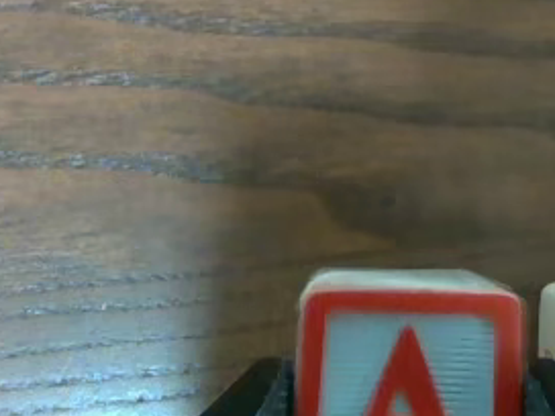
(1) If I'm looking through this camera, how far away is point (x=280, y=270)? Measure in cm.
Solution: 12.0 centimetres.
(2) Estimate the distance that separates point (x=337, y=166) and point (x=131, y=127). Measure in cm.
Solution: 3.7 centimetres.
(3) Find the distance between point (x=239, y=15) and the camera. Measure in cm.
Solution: 12.0 centimetres.
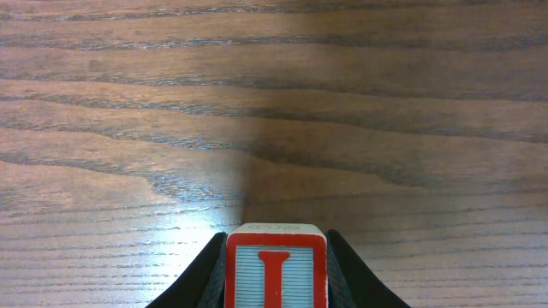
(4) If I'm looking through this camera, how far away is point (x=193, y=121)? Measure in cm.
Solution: 11.1 centimetres.
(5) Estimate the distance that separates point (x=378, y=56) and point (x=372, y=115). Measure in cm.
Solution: 2.2 centimetres.
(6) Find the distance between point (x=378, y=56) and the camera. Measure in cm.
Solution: 10.5 centimetres.
